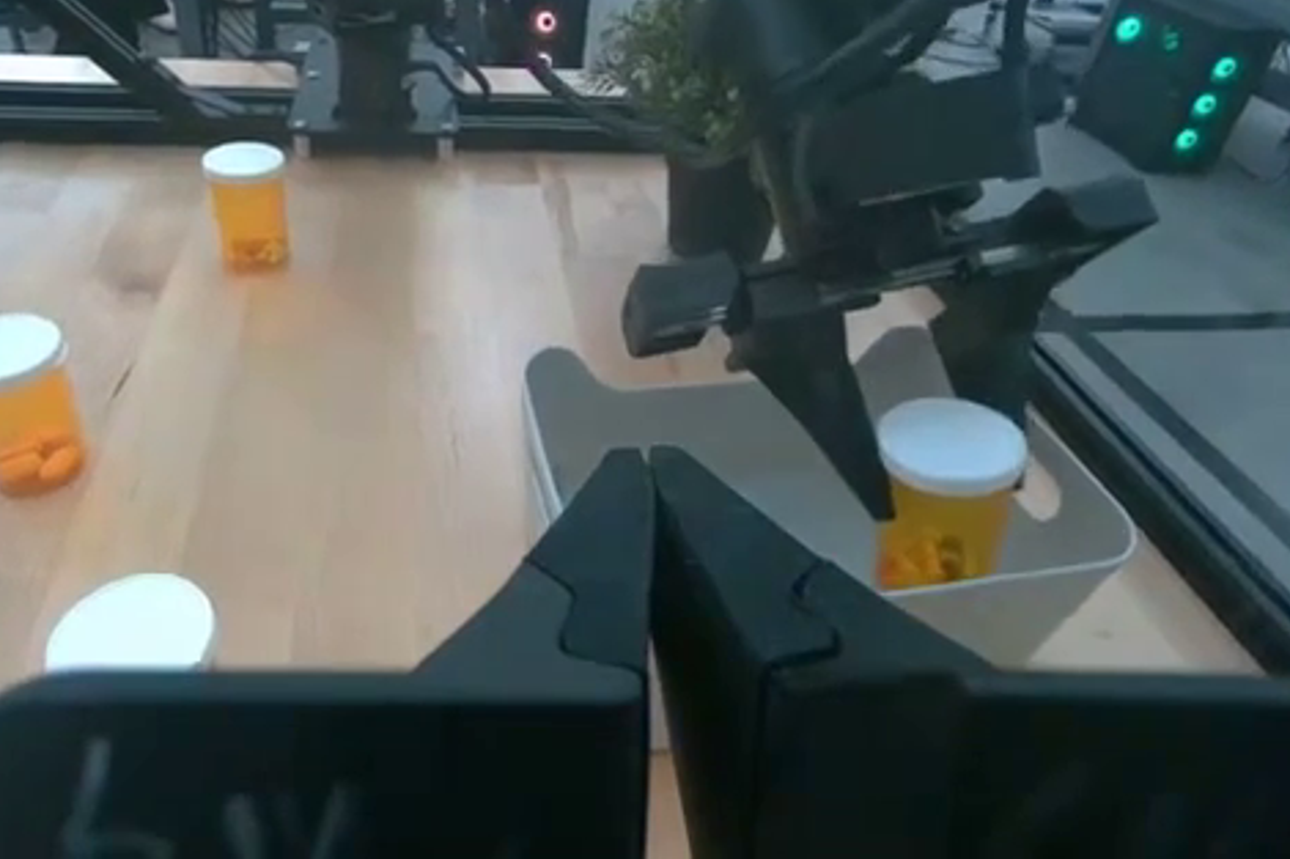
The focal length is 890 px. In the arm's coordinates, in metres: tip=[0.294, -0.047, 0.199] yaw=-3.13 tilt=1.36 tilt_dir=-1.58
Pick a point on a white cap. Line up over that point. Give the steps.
White cap: at (951, 443)
Where the gripper would land: below the picture
Offset right in the picture ≈ 0.134 m
Offset up in the picture ≈ 0.151 m
Picture right, in the arm's axes = (cos(yaw), sin(yaw)) = (cos(-3.13), sin(-3.13)) = (-1.000, -0.012)
Picture up, in the arm's axes = (-sin(yaw), cos(yaw)) = (0.012, -1.000)
Move = offset right × picture right + offset up × picture up = 0.134 × (-1.000, -0.012) + 0.151 × (0.012, -1.000) = (-0.132, -0.153) m
Goal = tip + move = (0.294, -0.047) + (-0.132, -0.153) = (0.162, -0.200) m
Distance to move = √((-0.132)² + (-0.153)²) = 0.202 m
Lined up to begin with (within 0.02 m)? 0.202 ≥ 0.02, so no
